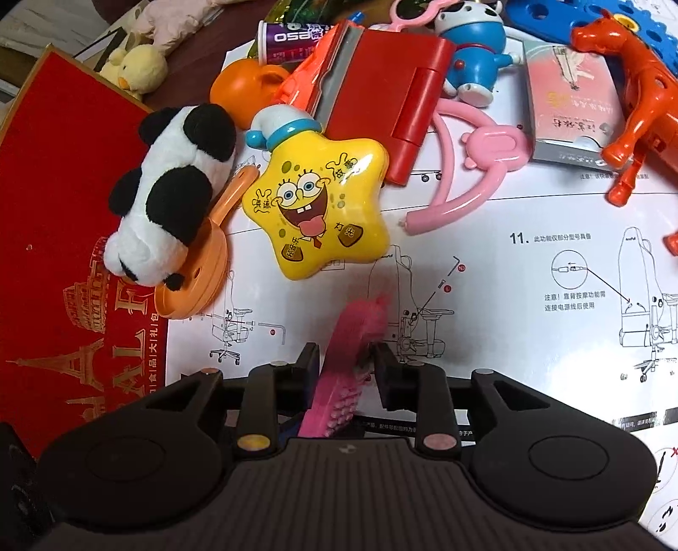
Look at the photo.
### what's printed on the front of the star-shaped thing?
It has a smiling cartoon face with big eyes and an open mouth.

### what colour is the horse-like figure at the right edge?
orange-red

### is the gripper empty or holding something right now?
holding a pink object

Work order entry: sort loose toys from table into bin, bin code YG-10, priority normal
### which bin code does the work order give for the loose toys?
The work order gives bin code YG-10.

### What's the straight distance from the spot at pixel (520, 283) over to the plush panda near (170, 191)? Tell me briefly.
23.4 centimetres or so.

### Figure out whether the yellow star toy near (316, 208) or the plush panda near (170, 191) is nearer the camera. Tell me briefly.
The yellow star toy is the nearer one.

